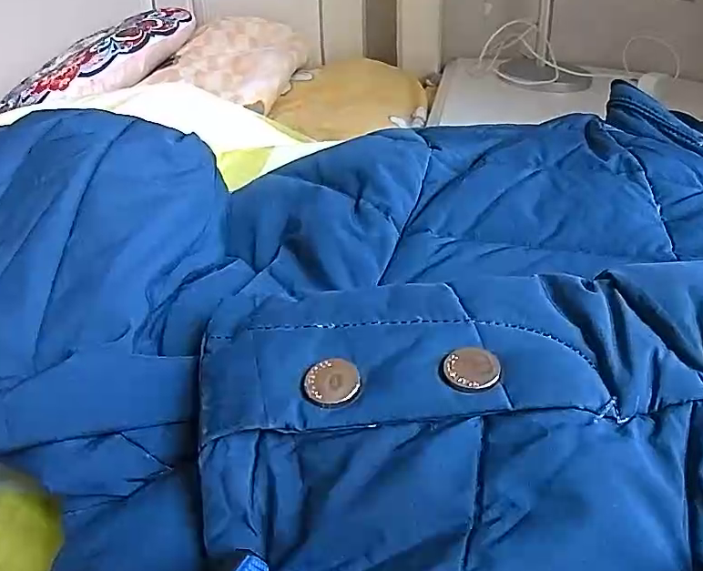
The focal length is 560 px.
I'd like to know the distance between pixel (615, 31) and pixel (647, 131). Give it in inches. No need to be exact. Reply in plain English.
My estimate is 31 in.
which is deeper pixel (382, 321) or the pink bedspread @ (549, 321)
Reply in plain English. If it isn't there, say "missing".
missing
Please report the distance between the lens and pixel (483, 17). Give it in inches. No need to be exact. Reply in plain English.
Its depth is about 35 in.
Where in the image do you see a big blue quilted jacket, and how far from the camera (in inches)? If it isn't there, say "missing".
(586, 211), 7 in
